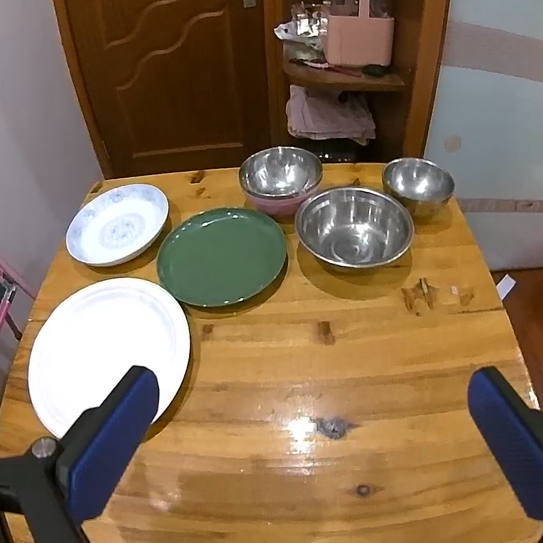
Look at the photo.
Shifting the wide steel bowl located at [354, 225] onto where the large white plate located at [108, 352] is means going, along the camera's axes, 305 mm left, 161 mm down and 127 mm back.
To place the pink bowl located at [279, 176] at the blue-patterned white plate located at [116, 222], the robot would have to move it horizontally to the left in the image.
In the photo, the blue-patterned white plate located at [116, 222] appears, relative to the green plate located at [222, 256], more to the left.
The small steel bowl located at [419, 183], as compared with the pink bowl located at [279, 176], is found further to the right in the image.
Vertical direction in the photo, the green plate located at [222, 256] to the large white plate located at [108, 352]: down.
